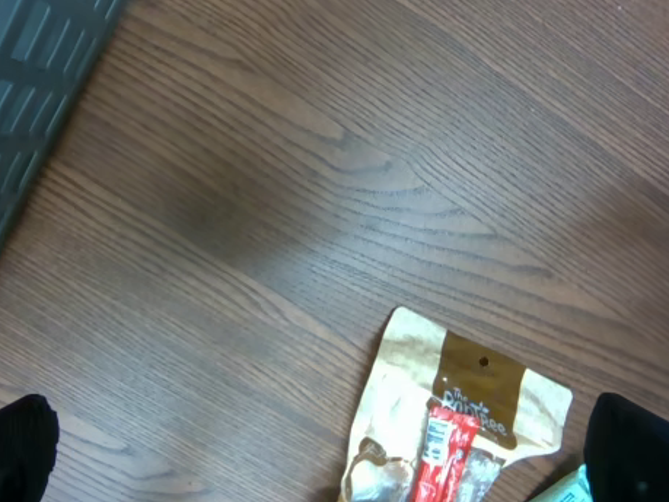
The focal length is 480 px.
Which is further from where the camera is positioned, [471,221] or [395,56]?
[471,221]

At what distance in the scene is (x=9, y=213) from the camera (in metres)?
0.291

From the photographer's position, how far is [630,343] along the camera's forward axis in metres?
0.376

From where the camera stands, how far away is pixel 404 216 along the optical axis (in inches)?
13.45

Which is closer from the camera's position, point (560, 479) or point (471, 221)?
point (471, 221)

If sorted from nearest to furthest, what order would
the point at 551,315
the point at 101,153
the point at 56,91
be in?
1. the point at 56,91
2. the point at 101,153
3. the point at 551,315

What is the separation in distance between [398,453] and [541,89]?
0.277 meters

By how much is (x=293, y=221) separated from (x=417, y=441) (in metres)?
0.180

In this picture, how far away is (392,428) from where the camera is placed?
1.134ft

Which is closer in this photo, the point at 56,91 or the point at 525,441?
the point at 56,91

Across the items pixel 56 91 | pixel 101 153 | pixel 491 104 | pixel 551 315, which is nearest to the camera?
pixel 56 91

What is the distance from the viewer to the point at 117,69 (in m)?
0.305

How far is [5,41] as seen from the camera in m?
0.183

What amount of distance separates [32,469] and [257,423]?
292 mm

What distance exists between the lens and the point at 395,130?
0.331 metres

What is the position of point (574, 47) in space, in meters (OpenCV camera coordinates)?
(0.165, -0.140, 0.333)

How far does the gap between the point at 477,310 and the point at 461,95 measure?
15.5 centimetres

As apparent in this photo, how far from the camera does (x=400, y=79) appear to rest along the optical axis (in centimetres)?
32.5

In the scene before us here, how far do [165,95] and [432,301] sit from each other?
0.776 ft

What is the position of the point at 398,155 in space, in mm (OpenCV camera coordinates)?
(44, -66, 334)

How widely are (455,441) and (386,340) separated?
83mm

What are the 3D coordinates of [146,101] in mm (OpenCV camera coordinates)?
(-126, -100, 311)

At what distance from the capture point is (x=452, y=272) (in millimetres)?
352
